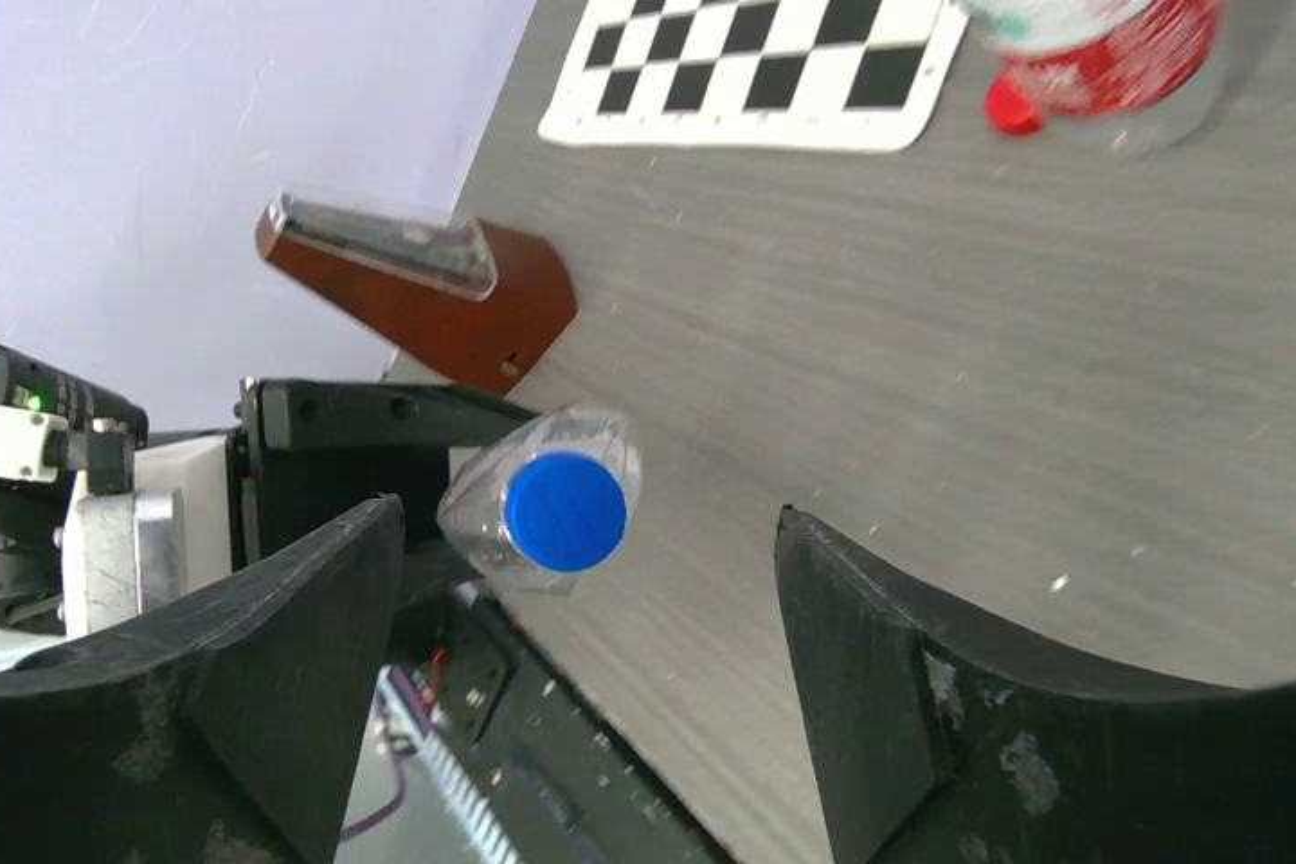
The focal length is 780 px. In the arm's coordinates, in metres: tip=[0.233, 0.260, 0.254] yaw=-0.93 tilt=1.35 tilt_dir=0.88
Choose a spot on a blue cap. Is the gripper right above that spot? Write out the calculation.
Blue cap: pixel (566, 504)
Going straight down, the gripper lands at: (1029, 627)
Error right in the image ≈ -0.033 m
Error up in the image ≈ 0.015 m
Image right, in the arm's axes = (cos(yaw), sin(yaw)) = (cos(-0.93), sin(-0.93)) = (0.598, -0.802)
Image up, in the arm's axes = (-sin(yaw), cos(yaw)) = (0.802, 0.598)
Move = error right · image right + error up · image up = -0.033 · (0.598, -0.802) + 0.015 · (0.802, 0.598) = (-0.008, 0.035) m
Goal = tip + move = (0.233, 0.260) + (-0.008, 0.035) = (0.225, 0.295) m
Distance to move = √((-0.008)² + 0.035²) = 0.036 m
Lined up (within 0.02 m)? 0.036 ≥ 0.02, so no
